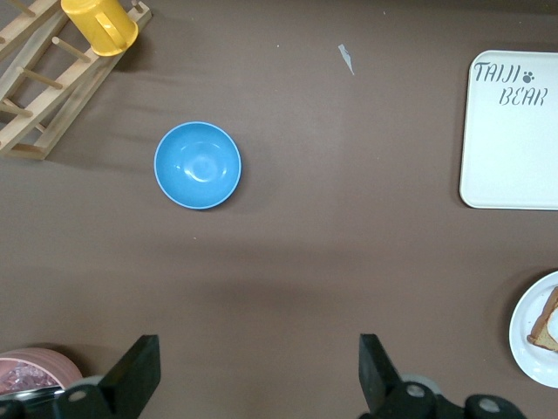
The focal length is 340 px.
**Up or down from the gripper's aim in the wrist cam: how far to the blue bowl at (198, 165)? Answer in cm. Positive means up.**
10.6

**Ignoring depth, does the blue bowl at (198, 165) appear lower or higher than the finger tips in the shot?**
higher

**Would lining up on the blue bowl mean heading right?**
no

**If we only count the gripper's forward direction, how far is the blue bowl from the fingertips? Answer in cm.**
40.6

